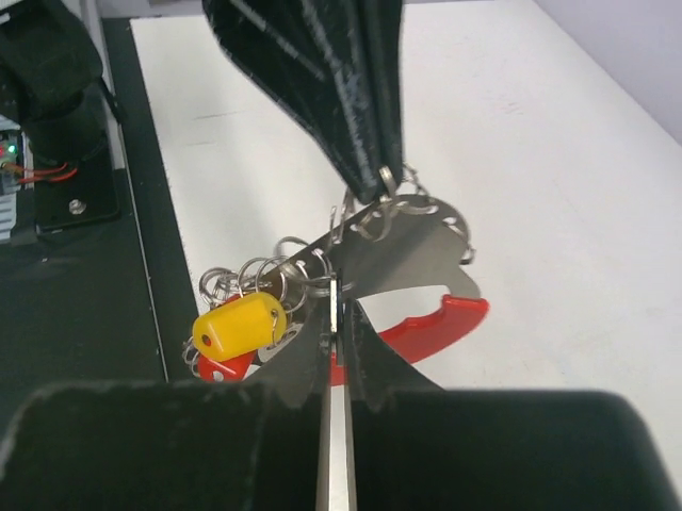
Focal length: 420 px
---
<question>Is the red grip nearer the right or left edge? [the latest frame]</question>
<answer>right</answer>
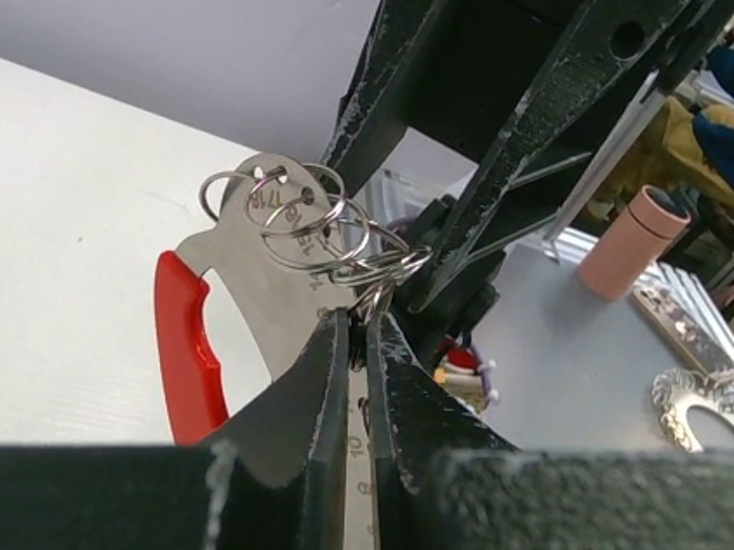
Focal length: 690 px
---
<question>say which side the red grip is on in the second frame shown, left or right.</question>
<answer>left</answer>
